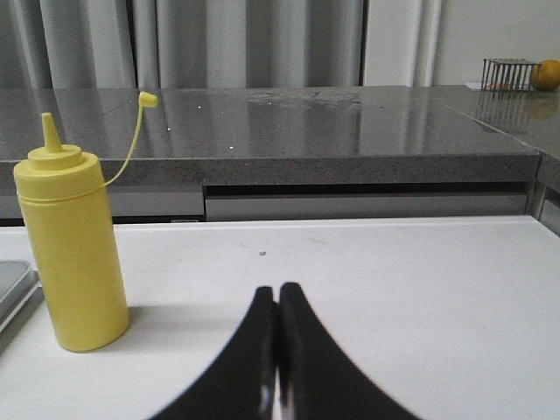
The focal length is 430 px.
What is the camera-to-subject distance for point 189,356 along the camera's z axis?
1.222ft

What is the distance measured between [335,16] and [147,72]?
0.51 metres

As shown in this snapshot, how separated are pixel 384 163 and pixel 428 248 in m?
0.12

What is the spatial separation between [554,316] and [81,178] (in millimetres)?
441

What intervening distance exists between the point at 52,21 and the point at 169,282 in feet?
3.00

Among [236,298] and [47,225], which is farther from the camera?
[236,298]

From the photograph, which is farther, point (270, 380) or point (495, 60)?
point (495, 60)

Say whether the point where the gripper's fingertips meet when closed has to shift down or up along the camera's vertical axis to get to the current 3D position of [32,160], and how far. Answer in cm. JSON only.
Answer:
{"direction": "up", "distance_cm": 6.2}

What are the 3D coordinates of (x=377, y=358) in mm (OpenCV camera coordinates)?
(85, 134, 367)

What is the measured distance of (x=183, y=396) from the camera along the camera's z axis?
6.7 centimetres

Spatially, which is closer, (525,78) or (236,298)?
(236,298)

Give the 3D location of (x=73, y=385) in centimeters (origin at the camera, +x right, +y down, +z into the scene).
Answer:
(-16.1, 14.7, 34.5)

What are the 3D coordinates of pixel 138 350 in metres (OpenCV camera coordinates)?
(-0.121, 0.132, 0.379)

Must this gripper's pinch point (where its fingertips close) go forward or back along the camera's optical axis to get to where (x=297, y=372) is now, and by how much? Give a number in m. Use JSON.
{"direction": "back", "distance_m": 0.042}

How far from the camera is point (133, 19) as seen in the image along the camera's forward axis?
1.11m

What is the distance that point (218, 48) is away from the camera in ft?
3.79

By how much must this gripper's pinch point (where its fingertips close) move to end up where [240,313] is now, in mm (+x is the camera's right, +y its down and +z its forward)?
(-39, 80, 308)

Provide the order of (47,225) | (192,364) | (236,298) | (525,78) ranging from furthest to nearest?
(525,78), (236,298), (192,364), (47,225)

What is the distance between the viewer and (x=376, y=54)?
1.12 meters

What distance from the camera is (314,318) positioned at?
0.09 metres

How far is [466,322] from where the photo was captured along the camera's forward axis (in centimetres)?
40.7

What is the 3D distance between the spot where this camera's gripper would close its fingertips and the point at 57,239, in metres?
0.28

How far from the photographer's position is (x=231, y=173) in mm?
579

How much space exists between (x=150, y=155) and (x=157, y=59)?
63.0 centimetres

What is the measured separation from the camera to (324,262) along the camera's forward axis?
1.669 feet

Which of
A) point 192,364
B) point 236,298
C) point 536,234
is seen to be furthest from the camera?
point 536,234

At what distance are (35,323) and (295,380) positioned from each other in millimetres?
420
